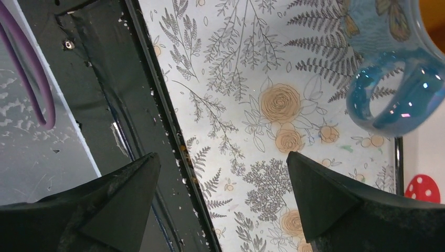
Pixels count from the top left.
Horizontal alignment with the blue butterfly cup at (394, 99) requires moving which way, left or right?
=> Right.
